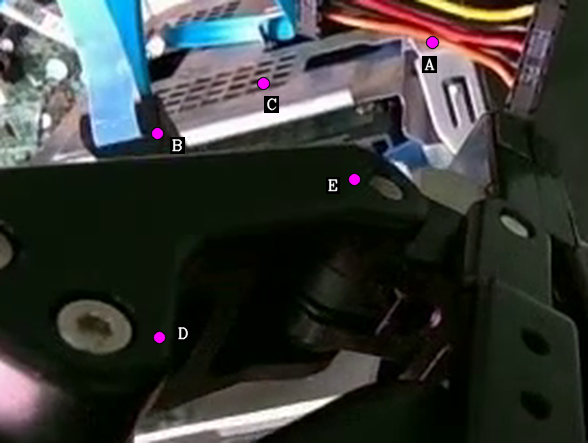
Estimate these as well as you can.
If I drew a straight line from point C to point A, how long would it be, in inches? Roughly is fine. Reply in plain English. Looks like 3 inches.
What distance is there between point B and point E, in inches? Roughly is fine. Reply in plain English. About 2 inches.
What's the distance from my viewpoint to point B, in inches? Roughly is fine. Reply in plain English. Close to 6 inches.
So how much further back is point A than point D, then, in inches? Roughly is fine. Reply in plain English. By about 4 inches.
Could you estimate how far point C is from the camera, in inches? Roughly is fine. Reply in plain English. Close to 9 inches.
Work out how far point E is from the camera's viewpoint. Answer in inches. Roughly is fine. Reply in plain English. Somewhere near 5 inches.
